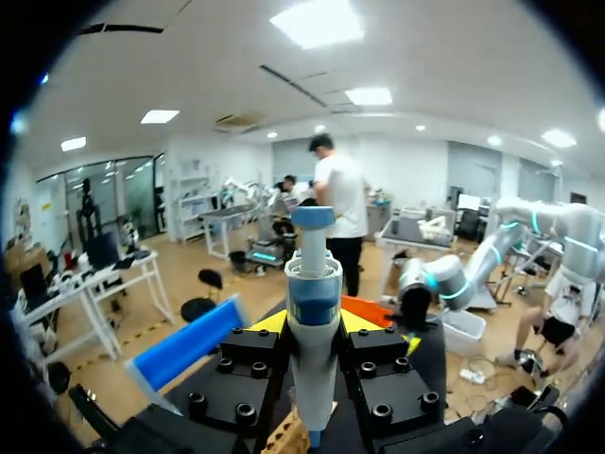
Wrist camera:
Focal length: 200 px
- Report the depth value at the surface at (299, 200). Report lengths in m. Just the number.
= 2.99
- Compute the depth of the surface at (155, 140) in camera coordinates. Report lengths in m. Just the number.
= 3.38
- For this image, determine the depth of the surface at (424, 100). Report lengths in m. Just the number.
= 2.23
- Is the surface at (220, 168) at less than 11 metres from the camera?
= yes
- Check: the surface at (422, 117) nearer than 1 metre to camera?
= no
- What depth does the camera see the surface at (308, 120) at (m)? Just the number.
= 3.65
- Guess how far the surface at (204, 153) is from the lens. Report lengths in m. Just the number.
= 4.17
